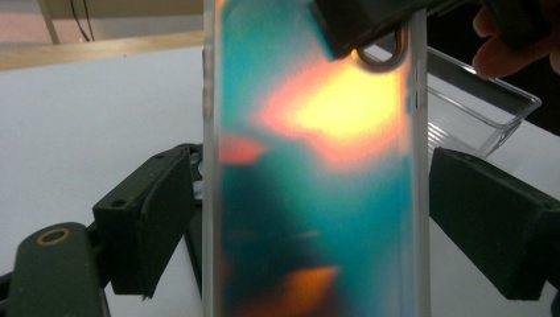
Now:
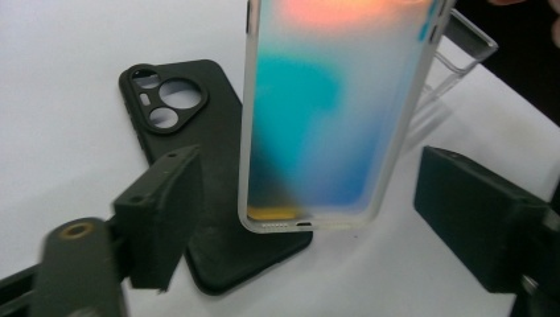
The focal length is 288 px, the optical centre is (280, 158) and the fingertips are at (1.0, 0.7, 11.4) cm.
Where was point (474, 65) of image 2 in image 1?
[519, 121]
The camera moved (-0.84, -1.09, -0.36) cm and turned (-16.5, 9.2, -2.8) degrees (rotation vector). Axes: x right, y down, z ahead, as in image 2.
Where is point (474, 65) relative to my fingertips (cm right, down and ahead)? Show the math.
Match in image 1: (519, 121)
Lens distortion: small
Without the rotation = (519, 121) rotated by (16.5, -9.2, 2.8) degrees = (466, 51)
Parallax in y = 51 - 65 = -14 px
Pixels from centre = 51 - 158 = -107 px
Depth = (focal length * move down - pixels from centre * move ahead) / parallax = (288 * (-1.09) - (-107) * (-0.36)) / (-14) = (-313.92 - 38.52) / (-14) = -352.44 / (-14) = 25.2 cm
Right of the camera ~ 17.3 cm
Down from the camera ~ -8.2 cm
Offset = (right, down, depth) - fingertips = (17.3, -8.2, 25.2) - (1.0, 0.7, 11.4) = (16.3, -8.9, 13.8) cm
If I closed now, would that point be between the fingertips? no
